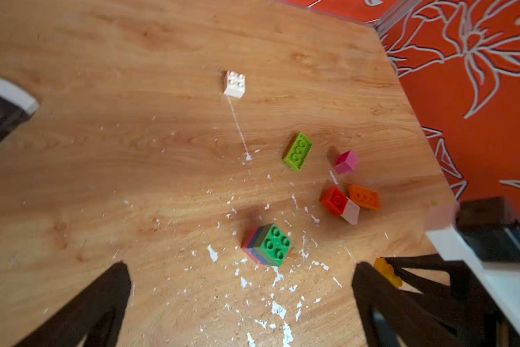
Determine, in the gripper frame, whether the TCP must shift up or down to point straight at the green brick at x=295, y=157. down
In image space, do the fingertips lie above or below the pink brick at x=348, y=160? below
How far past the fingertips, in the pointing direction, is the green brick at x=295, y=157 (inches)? 10.8 inches
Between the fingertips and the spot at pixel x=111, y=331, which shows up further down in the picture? the spot at pixel x=111, y=331
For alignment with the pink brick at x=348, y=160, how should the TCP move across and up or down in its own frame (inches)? right: 7.6 inches; down: 4.6 inches
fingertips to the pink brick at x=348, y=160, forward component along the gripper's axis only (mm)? 286 millimeters
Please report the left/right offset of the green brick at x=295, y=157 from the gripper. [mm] right: 95 millimeters
